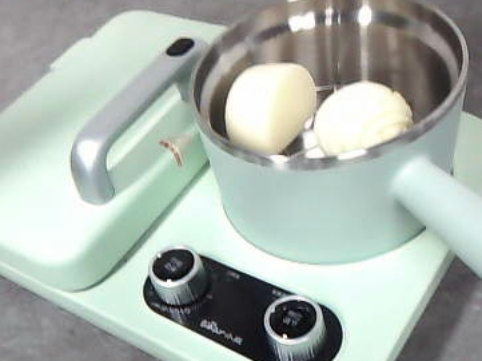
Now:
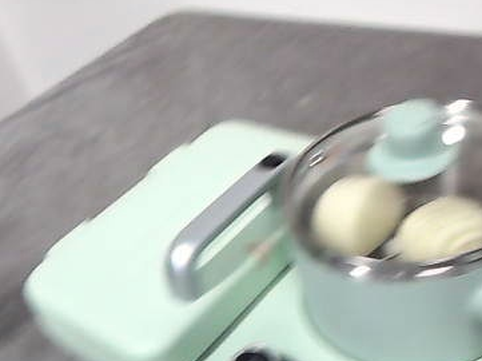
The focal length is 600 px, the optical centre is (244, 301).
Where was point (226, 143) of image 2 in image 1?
[130, 33]
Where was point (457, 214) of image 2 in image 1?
[371, 100]
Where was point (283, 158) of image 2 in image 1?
[189, 45]
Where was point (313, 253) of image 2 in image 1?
[226, 146]
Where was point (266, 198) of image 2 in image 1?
[176, 89]
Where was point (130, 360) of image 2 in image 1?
[43, 269]
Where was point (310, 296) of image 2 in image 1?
[229, 190]
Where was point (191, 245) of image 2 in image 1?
[97, 141]
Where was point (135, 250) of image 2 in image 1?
[41, 153]
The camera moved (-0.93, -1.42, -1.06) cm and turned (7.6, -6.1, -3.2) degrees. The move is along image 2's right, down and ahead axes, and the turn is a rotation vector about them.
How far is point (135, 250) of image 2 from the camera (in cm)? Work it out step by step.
In image 1: (41, 153)
Lens distortion: small
Corrected for the turn = (41, 153) rotated by (-7.6, 6.1, 3.2) degrees = (120, 230)
Parallax in y = 230 − 250 = -20 px
Pixels from centre = 230 − 301 = -71 px
Depth = (focal length × move down − pixels from centre × move ahead) / parallax = (600 × (-1.42) − (-71) × (-1.06)) / (-20) = (-852 − 75.26) / (-20) = -927.26 / (-20) = 46.4 cm
